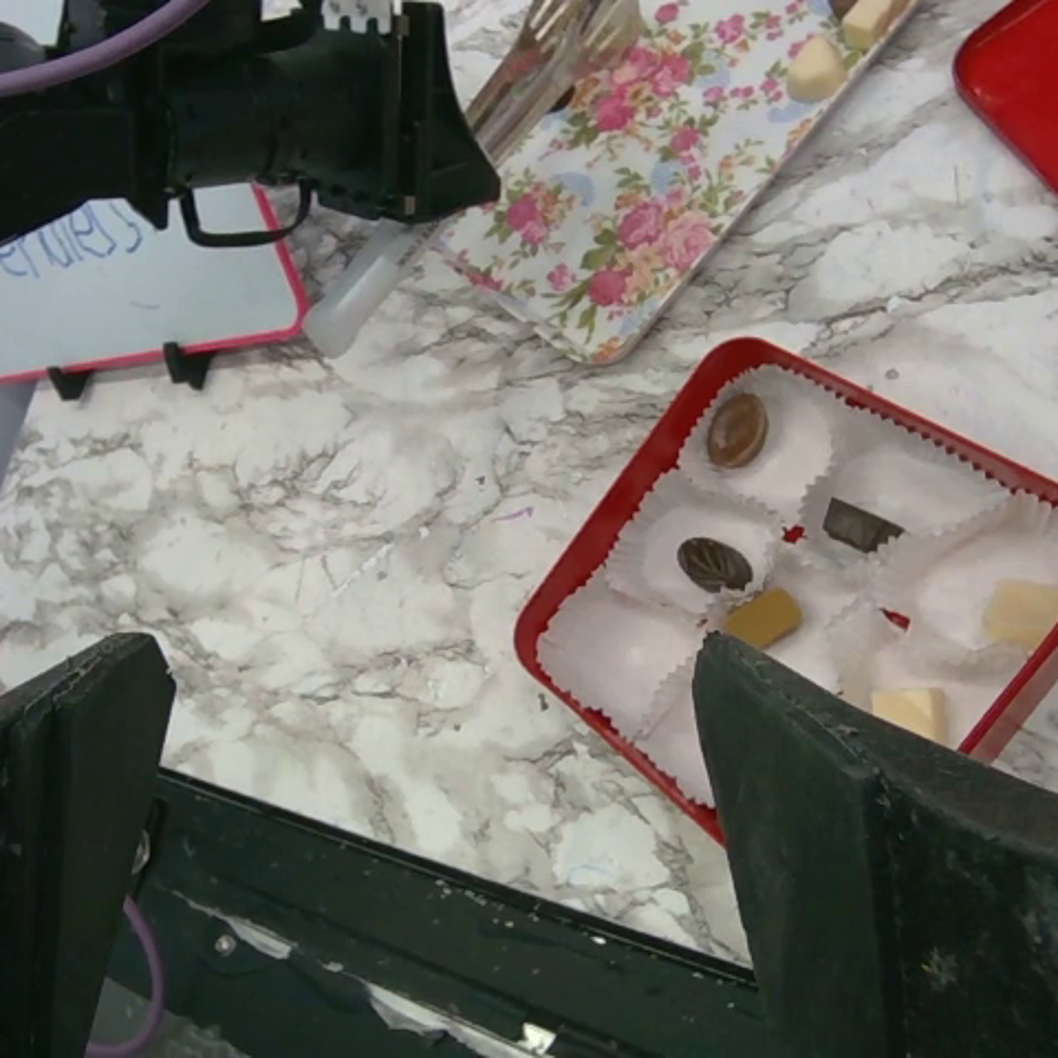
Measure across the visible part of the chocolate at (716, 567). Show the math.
Real size ≈ 3.6 cm
Edge pixels: (680, 549), (749, 584)
Apparent size = √((749 − 680)² + (584 − 549)²) = 77 px
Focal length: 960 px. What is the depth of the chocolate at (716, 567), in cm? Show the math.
Distance = focal length × real size ÷ apparent size = 960 × 3.6 ÷ 77 = 44.9 cm
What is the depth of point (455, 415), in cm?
58.4
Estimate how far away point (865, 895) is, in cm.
8.5
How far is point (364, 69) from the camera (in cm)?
44.4
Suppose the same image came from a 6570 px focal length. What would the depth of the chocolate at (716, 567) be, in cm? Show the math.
Distance = focal length × real size ÷ apparent size = 6570 × 3.6 ÷ 77 = 307.2 cm
